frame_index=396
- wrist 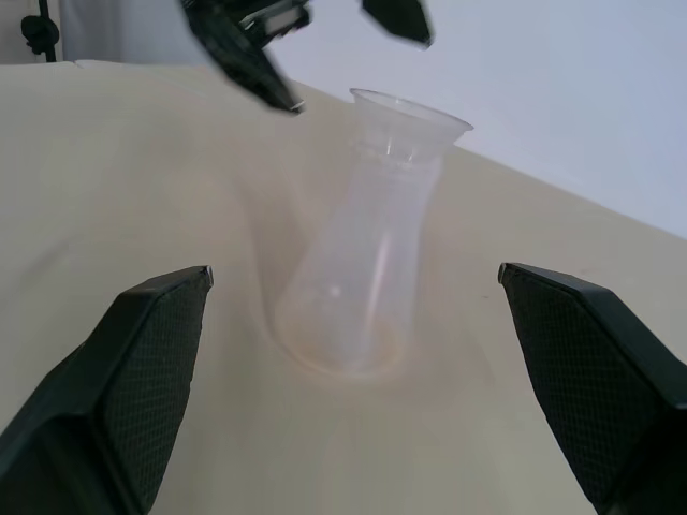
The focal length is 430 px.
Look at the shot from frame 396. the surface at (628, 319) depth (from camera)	2.7 in
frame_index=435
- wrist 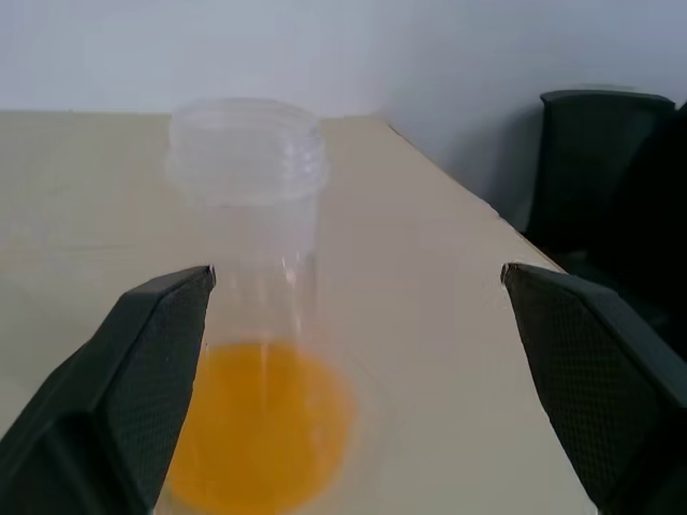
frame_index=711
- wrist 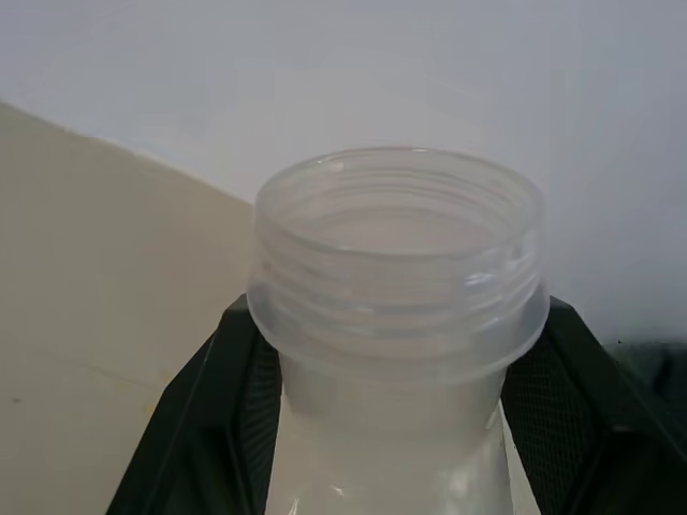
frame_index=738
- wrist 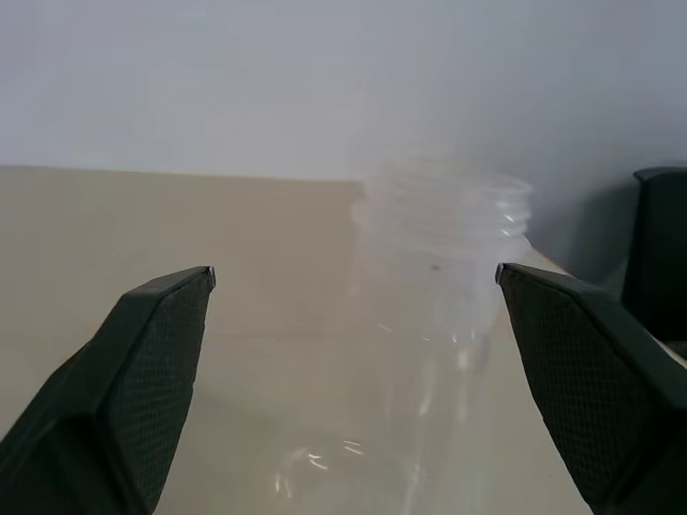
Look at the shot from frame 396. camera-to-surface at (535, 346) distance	3.4 in
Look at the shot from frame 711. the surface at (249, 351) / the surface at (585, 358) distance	2.1 in
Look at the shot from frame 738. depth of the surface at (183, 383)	3.1 in
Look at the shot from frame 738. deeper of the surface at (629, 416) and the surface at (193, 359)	the surface at (193, 359)
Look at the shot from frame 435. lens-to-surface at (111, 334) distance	2.6 in
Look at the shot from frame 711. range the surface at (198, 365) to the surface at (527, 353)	2.2 in
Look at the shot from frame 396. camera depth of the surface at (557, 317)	3.0 in
